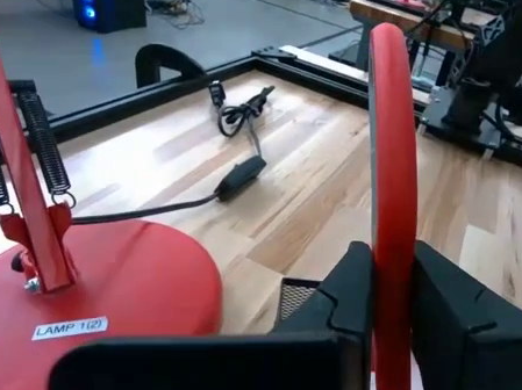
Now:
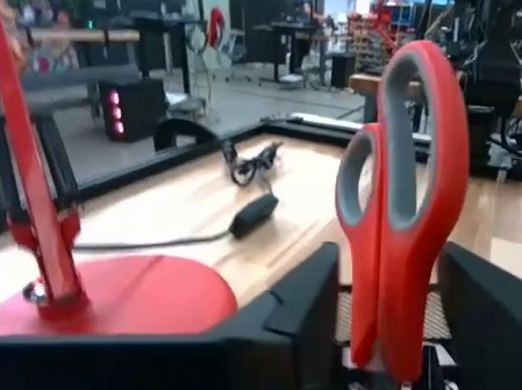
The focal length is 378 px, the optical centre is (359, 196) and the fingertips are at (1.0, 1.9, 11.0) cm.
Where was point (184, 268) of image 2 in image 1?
[168, 239]
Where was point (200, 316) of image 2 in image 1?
[187, 299]
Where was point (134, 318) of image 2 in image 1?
[122, 299]
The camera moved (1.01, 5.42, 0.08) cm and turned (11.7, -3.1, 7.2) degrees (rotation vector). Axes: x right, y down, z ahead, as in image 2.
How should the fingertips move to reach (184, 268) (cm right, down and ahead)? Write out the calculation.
Same point in image 1: (168, 239)
Lens distortion: small
With the camera's turn undone = (168, 239) rotated by (-11.7, 3.1, -7.2) degrees = (196, 341)
Shift in y = 341 - 268 = 73 px
Pixels from centre = 341 - 196 = 145 px
Depth = (focal length * move down - pixels from centre * move ahead) / shift = (378 * 5.42 - 145 * 0.08) / 73 = (2048.76 - 11.6) / 73 = 2037.16 / 73 = 27.9 cm
Right of the camera = (x - centre x) * depth / focal length = (184 - 359) * 27.9 / 378 = -12.9 cm
Down from the camera = (y - centre y) * depth / focal length = (268 - 196) * 27.9 / 378 = 5.3 cm
Offset = (right, down, depth) - fingertips = (-12.9, 5.3, 27.9) - (1.0, 1.9, 11.0) = (-13.9, 3.4, 16.9) cm
Between the fingers? no
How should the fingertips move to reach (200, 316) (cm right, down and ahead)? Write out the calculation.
Same point in image 1: (187, 299)
Lens distortion: small
With the camera's turn undone = (187, 299) rotated by (-11.7, 3.1, -7.2) degrees = (217, 406)
Shift in y = 406 - 316 = 90 px
Pixels from centre = 406 - 196 = 210 px
Depth = (focal length * move down - pixels from centre * move ahead) / shift = (378 * 5.42 - 210 * 0.08) / 90 = (2048.76 - 16.8) / 90 = 2031.96 / 90 = 22.6 cm
Right of the camera ~ -9.6 cm
Down from the camera ~ 7.3 cm
Offset = (right, down, depth) - fingertips = (-9.6, 7.3, 22.6) - (1.0, 1.9, 11.0) = (-10.6, 5.4, 11.6) cm
Between the fingers? no
